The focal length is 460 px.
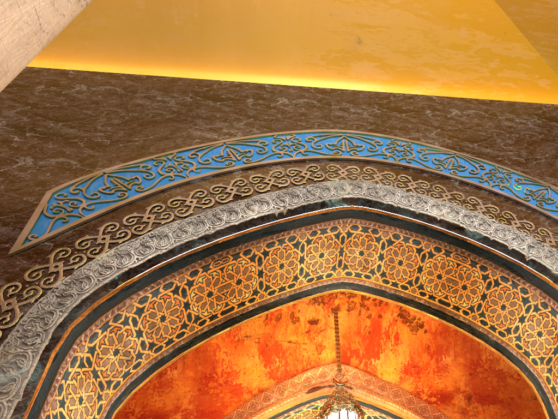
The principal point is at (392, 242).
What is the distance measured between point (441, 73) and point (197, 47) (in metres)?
2.92

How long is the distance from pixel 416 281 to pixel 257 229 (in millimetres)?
1609

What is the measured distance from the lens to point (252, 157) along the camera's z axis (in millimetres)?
4343

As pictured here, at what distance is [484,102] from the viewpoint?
5.97m

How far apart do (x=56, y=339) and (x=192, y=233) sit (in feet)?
3.43

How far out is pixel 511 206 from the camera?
4.39m

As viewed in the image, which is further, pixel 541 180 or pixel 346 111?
pixel 346 111

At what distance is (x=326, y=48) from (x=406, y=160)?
1969 millimetres

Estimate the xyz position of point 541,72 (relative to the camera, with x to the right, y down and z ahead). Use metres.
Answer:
(1.96, -2.25, 6.15)

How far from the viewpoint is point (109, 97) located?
15.6 feet

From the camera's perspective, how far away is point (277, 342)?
622 centimetres

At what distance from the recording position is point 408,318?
656cm

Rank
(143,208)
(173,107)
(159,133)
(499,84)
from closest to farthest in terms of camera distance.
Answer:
(143,208), (159,133), (173,107), (499,84)

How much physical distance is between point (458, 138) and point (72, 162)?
369cm

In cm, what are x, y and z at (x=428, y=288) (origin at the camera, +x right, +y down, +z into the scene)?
(37, 44, 451)

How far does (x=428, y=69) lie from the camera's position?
586 centimetres

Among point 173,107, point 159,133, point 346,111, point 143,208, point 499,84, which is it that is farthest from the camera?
point 499,84

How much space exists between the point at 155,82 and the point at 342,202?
2.81m

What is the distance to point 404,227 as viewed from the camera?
4.12 meters

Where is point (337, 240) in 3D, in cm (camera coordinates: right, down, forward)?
(-50, -2, 428)

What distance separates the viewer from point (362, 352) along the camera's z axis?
6427mm

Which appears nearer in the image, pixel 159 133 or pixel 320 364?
pixel 159 133

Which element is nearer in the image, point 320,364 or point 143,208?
point 143,208
